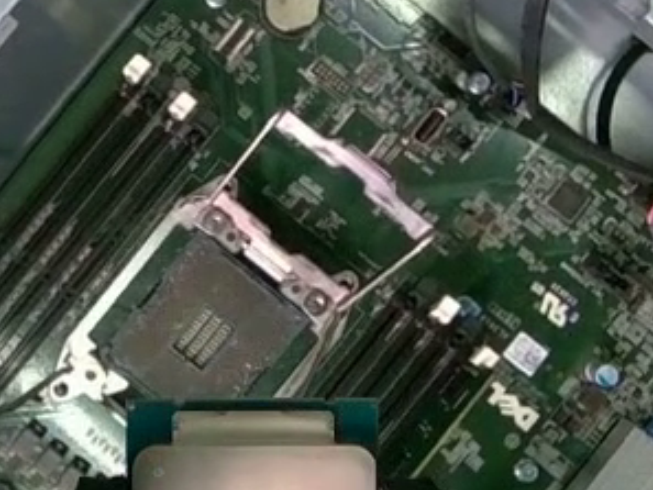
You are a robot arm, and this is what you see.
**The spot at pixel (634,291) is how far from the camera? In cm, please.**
33.5 cm

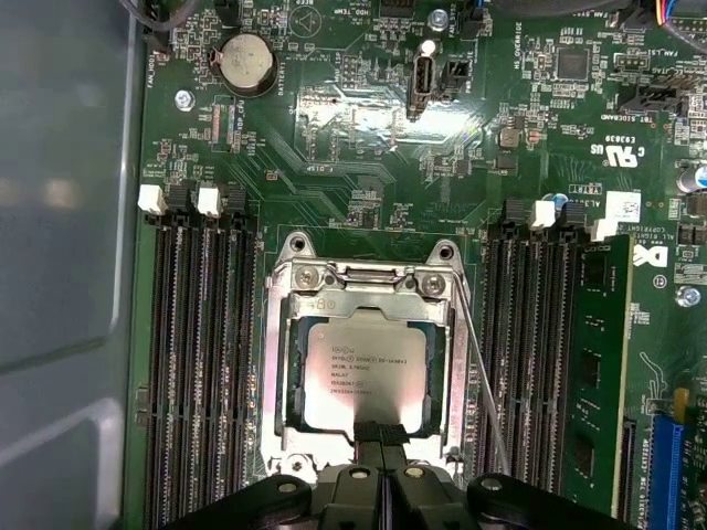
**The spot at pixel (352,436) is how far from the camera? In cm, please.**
15.8 cm

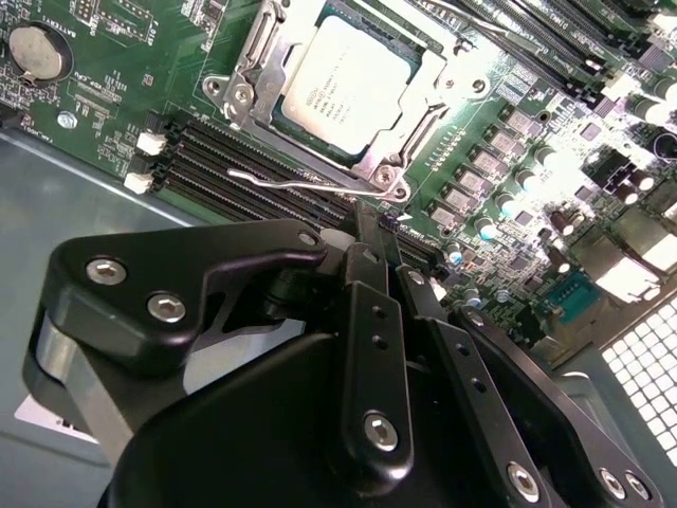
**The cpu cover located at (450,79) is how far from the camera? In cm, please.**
16.5 cm

